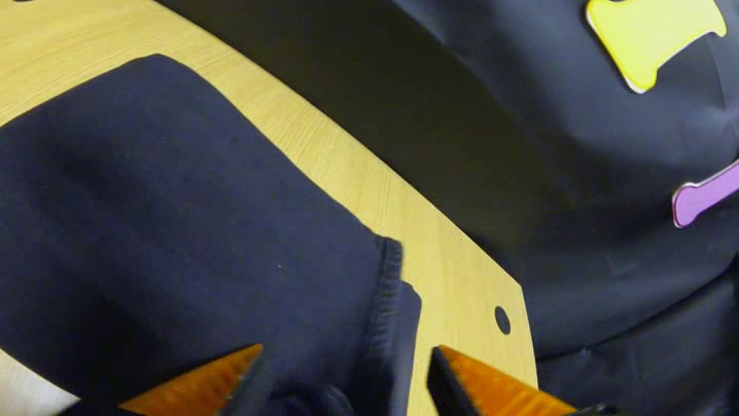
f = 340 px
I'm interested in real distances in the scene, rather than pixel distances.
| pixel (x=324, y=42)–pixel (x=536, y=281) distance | 50.9 cm |
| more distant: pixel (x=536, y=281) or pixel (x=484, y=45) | Pixel (x=536, y=281) |
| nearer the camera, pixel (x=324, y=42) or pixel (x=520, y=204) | Pixel (x=324, y=42) |
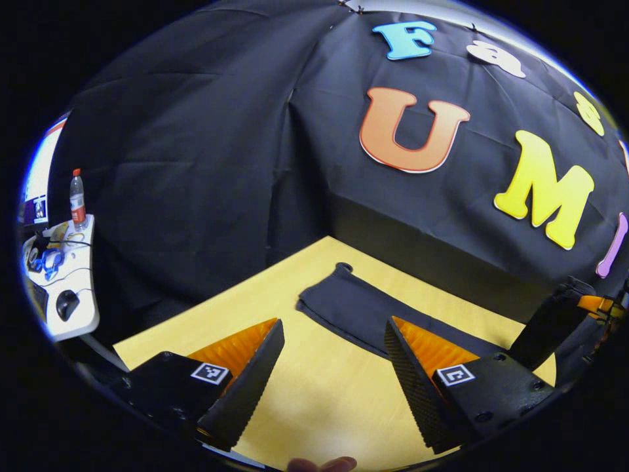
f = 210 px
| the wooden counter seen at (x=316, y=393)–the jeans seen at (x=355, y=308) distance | 24.8 cm |
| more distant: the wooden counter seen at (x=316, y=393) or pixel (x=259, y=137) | Pixel (x=259, y=137) |
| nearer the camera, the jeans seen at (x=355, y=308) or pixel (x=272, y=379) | Pixel (x=272, y=379) |
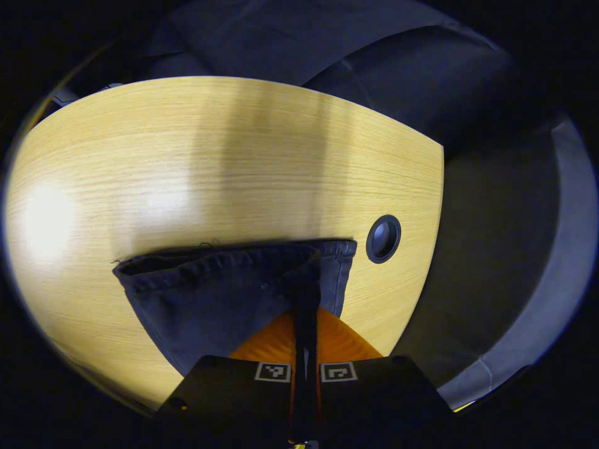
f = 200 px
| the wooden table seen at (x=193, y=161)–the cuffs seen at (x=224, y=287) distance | 10.0 cm |
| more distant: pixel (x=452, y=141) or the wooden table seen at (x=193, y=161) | Pixel (x=452, y=141) |
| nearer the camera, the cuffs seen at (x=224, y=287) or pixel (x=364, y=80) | The cuffs seen at (x=224, y=287) |
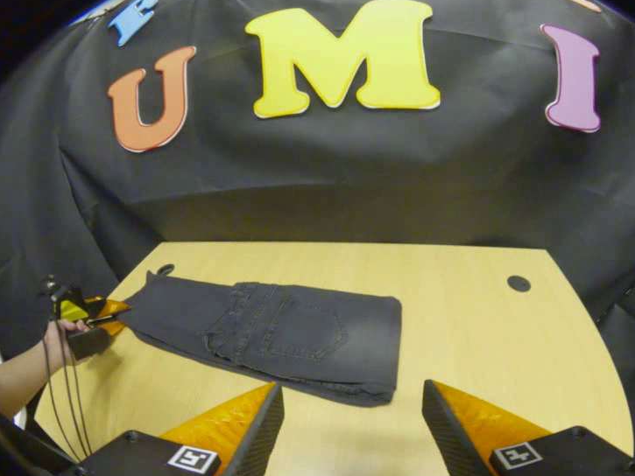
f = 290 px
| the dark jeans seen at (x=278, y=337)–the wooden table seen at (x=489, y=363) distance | 33.8 cm |
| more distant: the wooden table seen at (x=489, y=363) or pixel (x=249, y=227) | Pixel (x=249, y=227) |
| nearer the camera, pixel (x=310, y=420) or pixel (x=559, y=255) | Pixel (x=310, y=420) |
